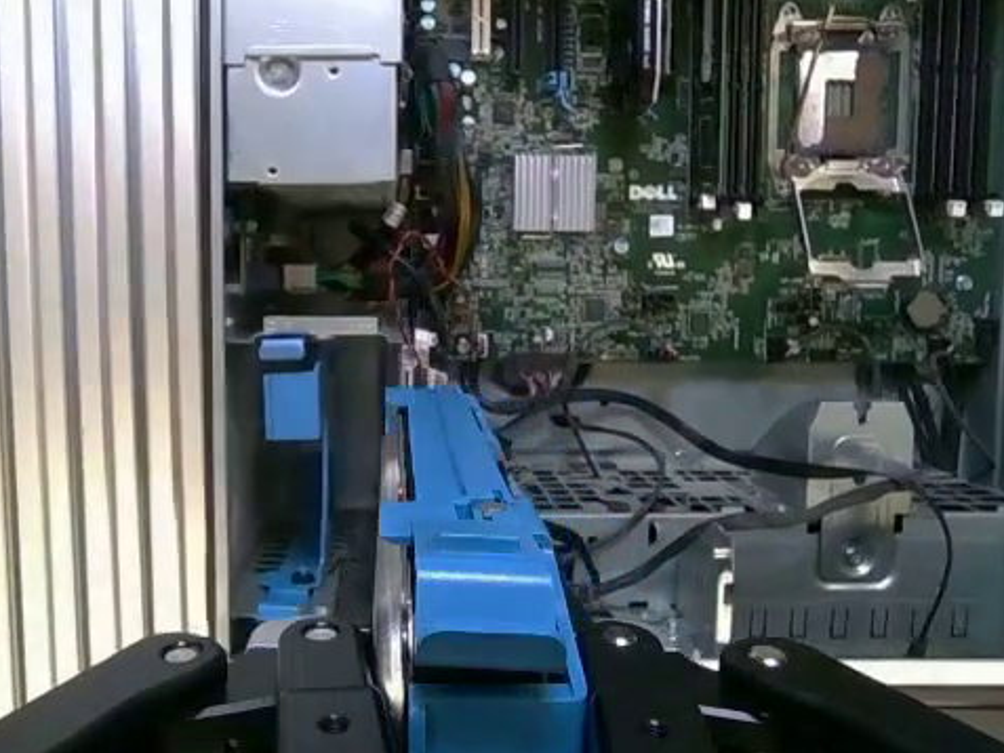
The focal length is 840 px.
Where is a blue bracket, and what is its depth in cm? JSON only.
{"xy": [499, 680], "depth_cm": 9.7}
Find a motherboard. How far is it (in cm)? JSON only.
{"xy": [710, 45], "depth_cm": 44.8}
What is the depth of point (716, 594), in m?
0.33
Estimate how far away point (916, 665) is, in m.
0.33
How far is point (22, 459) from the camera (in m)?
0.49
